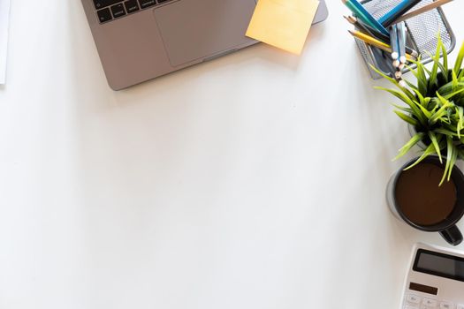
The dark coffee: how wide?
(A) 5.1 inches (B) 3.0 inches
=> B
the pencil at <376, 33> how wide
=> 0.3 inches
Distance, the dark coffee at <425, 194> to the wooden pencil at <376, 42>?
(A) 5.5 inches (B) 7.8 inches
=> B
